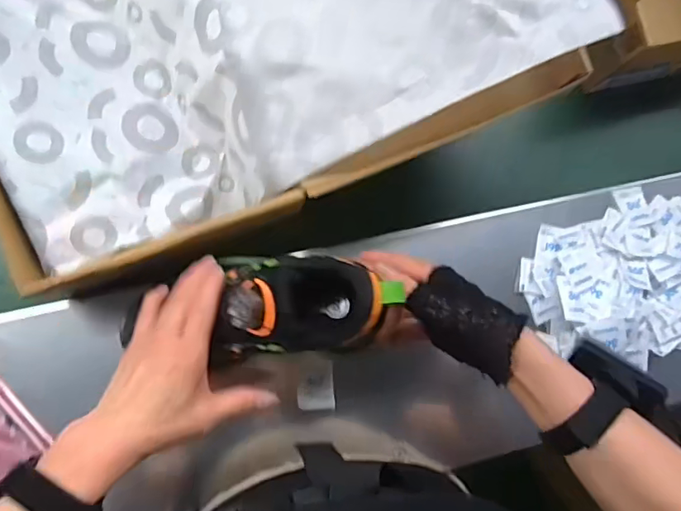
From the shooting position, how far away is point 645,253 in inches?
21.94

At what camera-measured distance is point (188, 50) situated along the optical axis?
1.524 feet

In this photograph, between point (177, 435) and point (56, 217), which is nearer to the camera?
point (177, 435)

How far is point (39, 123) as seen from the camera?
44.1cm

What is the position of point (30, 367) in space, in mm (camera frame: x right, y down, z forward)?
(-289, 104, 497)

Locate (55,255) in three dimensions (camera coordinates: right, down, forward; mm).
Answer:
(-238, 0, 446)

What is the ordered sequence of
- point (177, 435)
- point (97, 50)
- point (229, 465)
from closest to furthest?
point (177, 435), point (97, 50), point (229, 465)

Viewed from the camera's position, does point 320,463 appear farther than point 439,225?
No

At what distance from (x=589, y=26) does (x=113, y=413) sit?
1.404ft

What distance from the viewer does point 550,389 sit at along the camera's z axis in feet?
1.284

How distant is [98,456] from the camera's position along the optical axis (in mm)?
342

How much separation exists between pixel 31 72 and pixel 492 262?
459mm

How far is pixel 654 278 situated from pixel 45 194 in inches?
23.16

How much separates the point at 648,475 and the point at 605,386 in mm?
63

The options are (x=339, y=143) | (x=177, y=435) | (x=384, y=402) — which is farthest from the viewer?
(x=384, y=402)

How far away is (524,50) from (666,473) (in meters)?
0.306

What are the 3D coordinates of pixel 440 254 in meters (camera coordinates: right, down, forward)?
(0.104, -0.001, 0.552)

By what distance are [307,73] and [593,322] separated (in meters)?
0.367

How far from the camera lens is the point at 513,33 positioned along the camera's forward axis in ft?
1.272

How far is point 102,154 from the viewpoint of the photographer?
459 millimetres

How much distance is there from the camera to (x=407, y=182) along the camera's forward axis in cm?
55.8

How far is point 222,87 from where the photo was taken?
17.59 inches
